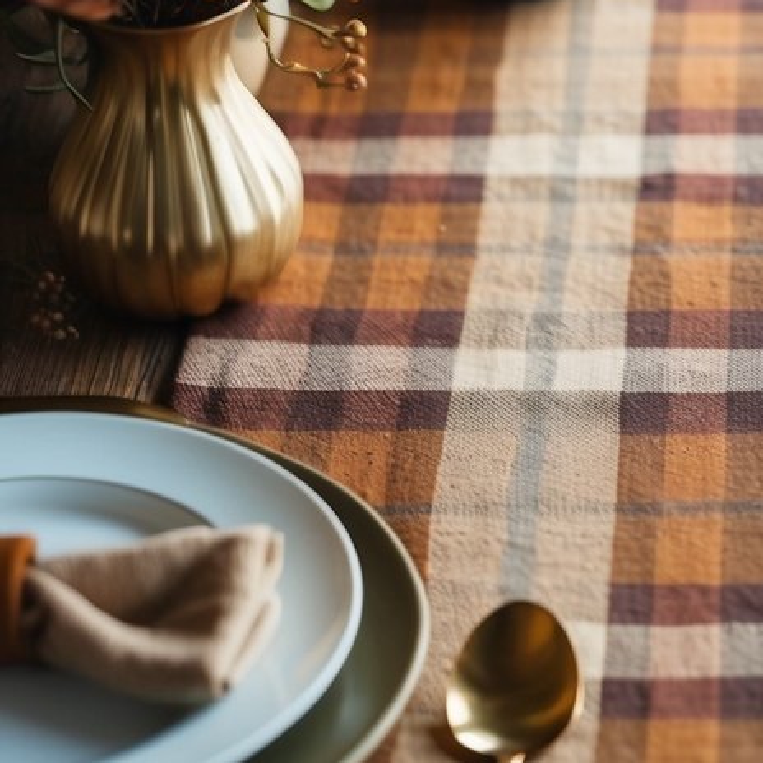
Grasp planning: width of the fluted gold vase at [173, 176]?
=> About 0.12 m.
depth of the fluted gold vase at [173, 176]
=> About 1.39 m.
